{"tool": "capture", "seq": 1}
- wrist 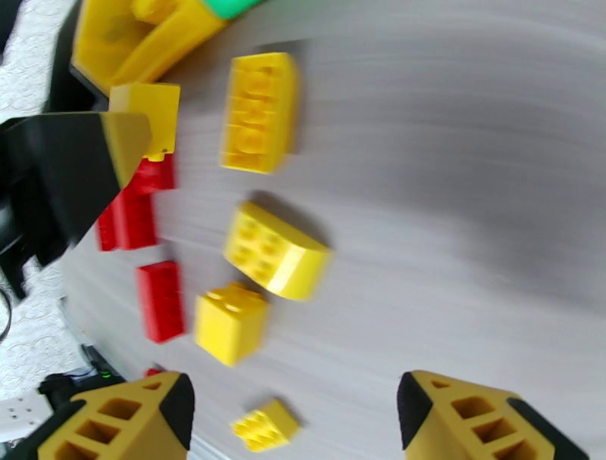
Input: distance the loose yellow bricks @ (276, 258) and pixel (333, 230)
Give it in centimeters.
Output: Around 3.3 centimetres
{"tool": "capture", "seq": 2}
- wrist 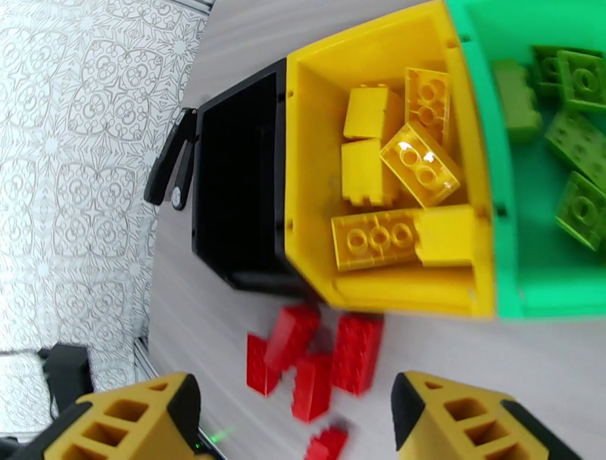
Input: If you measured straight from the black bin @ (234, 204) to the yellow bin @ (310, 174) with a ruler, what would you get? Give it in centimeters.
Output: Around 12.6 centimetres
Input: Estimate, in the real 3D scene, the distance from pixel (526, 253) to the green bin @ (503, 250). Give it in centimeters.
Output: Around 7.5 centimetres
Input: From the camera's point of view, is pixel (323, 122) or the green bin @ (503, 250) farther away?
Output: Pixel (323, 122)
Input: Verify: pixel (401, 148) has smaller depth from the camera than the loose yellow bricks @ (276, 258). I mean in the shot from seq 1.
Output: Yes
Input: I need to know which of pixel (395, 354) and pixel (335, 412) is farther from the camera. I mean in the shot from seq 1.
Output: Pixel (335, 412)
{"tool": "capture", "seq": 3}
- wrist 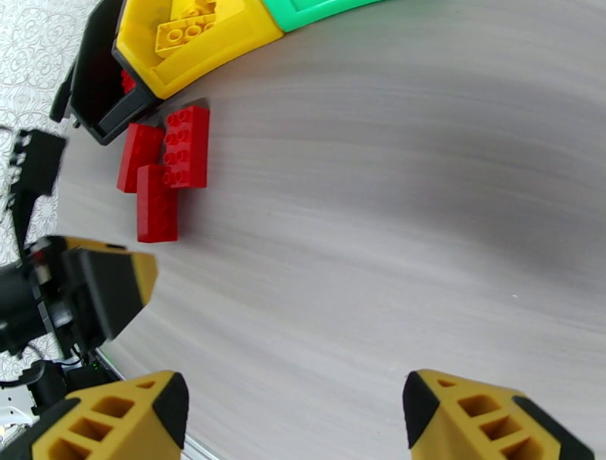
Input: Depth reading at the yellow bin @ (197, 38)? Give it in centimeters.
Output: Around 17.8 centimetres
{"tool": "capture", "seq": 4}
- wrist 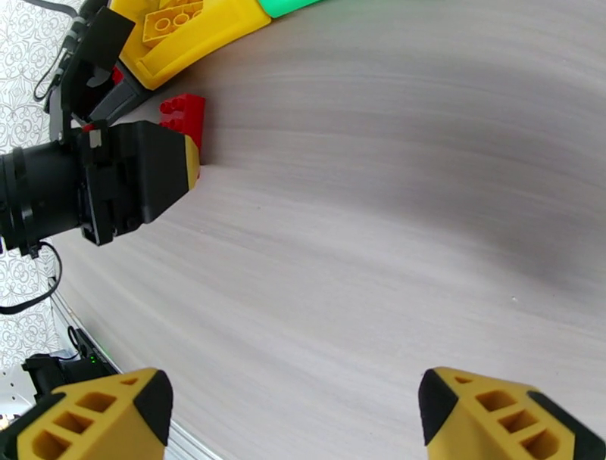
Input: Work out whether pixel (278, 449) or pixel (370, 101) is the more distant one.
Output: Pixel (278, 449)
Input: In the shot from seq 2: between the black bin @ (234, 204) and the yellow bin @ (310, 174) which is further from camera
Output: The black bin
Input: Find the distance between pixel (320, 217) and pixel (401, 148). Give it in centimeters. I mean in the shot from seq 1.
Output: Around 5.6 centimetres
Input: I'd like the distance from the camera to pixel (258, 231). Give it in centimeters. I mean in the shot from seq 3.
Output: Around 21.7 centimetres
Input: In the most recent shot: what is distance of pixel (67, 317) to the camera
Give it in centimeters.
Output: Around 47.0 centimetres
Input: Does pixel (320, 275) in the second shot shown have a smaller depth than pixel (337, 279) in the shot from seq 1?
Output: No
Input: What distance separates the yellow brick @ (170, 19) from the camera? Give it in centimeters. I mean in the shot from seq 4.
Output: Around 19.4 centimetres
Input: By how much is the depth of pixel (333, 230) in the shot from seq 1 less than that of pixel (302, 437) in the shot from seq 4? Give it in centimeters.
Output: 3.6 centimetres
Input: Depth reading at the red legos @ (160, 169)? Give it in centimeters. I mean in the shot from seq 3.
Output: Around 24.2 centimetres
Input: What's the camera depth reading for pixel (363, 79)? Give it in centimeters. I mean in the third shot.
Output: Around 17.2 centimetres
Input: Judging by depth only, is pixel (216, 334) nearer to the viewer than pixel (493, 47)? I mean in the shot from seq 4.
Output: No
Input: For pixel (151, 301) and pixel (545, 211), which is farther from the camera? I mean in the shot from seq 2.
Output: Pixel (151, 301)
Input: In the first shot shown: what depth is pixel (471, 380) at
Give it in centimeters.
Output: Around 13.3 centimetres
